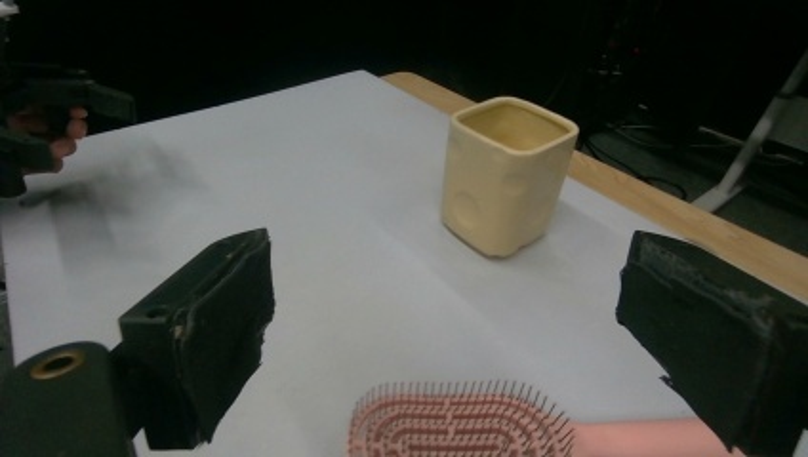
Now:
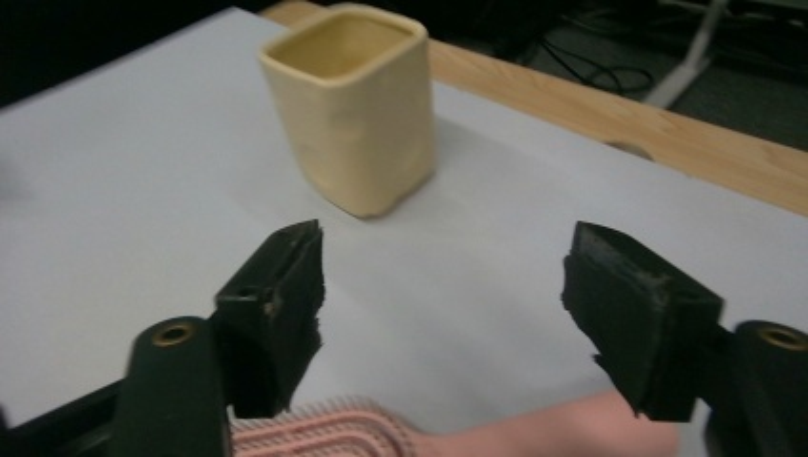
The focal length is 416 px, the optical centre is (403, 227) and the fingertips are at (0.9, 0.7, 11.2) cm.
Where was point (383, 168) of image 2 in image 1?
[522, 222]
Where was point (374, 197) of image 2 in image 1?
[509, 242]
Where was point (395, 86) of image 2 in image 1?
[552, 164]
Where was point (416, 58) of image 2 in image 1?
[568, 148]
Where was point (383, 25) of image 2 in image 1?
[540, 117]
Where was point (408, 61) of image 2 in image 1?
[564, 149]
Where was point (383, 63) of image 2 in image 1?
[551, 146]
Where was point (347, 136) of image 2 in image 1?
[512, 192]
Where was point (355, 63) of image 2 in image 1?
[512, 139]
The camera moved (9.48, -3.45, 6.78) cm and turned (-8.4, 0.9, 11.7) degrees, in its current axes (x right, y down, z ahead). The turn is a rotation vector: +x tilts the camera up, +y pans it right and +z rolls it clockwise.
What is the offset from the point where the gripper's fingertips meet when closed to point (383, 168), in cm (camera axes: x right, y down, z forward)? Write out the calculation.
In image 1: (522, 222)
Lens distortion: small
Without the rotation = (522, 222) rotated by (8.4, -0.9, -11.7) degrees = (507, 137)
Shift in x = 507 - 383 = 124 px
Pixels from centre = 507 - 403 = 104 px
Depth = (focal length · move right - pixels from centre · move ahead) / shift = (416 · 9.48 - 104 · 6.78) / 124 = (3943.68 - 705.12) / 124 = 3238.56 / 124 = 26.1 cm
Right of the camera = (x - centre x) · depth / focal length = (383 - 403) · 26.1 / 416 = -1.3 cm
Down from the camera = (y - centre y) · depth / focal length = (168 - 227) · 26.1 / 416 = -3.7 cm
Offset = (right, down, depth) - fingertips = (-1.3, -3.7, 26.1) - (0.9, 0.7, 11.2) = (-2.2, -4.4, 14.9) cm
Between the fingers? no
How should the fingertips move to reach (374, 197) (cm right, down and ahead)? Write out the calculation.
In image 1: (509, 242)
Lens distortion: small
Without the rotation = (509, 242) rotated by (8.4, -0.9, -11.7) degrees = (498, 160)
Shift in x = 498 - 374 = 124 px
Pixels from centre = 498 - 403 = 95 px
Depth = (focal length · move right - pixels from centre · move ahead) / shift = (416 · 9.48 - 95 · 6.78) / 124 = (3943.68 - 644.1) / 124 = 3299.58 / 124 = 26.6 cm
Right of the camera = (x - centre x) · depth / focal length = (374 - 403) · 26.6 / 416 = -1.9 cm
Down from the camera = (y - centre y) · depth / focal length = (197 - 227) · 26.6 / 416 = -1.9 cm
Offset = (right, down, depth) - fingertips = (-1.9, -1.9, 26.6) - (0.9, 0.7, 11.2) = (-2.8, -2.6, 15.4) cm
Between the fingers? no
